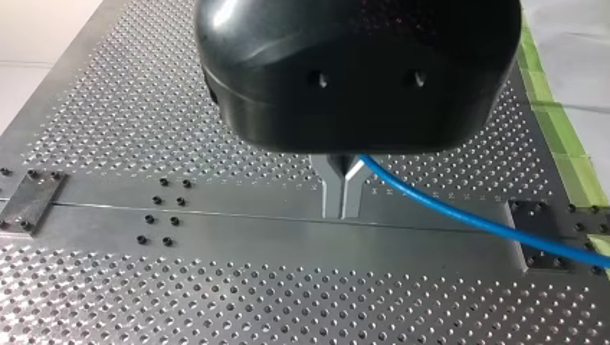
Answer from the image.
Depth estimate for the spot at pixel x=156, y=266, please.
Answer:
495 mm
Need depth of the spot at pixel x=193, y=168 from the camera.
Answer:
593 mm
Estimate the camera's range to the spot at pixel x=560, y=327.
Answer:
460 mm
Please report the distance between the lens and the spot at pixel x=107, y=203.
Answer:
552 mm
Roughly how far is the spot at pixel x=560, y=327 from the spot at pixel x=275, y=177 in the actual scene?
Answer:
370 mm
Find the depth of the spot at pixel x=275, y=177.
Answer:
587 mm
